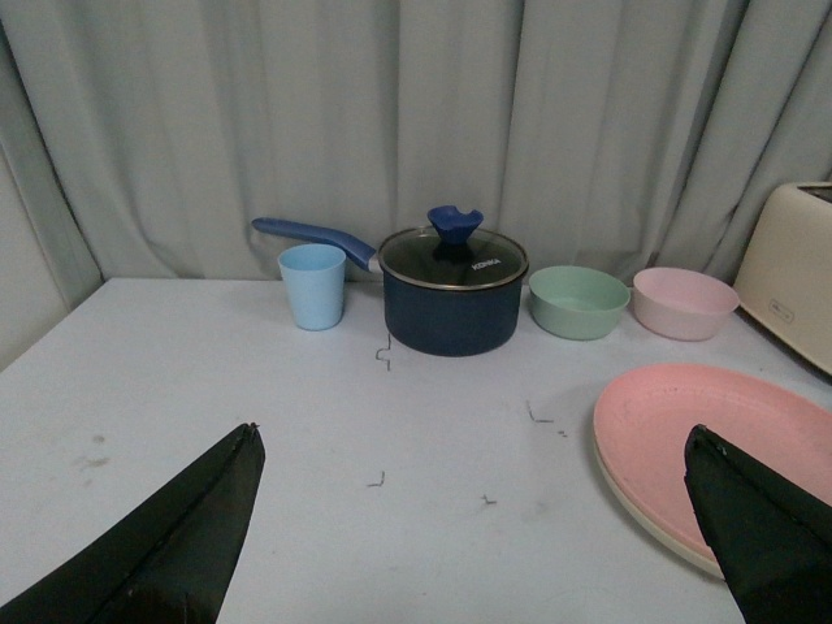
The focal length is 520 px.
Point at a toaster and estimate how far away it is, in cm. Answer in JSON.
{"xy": [784, 278], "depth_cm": 58.9}
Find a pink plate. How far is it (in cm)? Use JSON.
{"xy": [648, 410], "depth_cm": 47.6}
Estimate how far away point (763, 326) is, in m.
0.64
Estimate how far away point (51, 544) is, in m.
0.37
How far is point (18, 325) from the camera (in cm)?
57.7
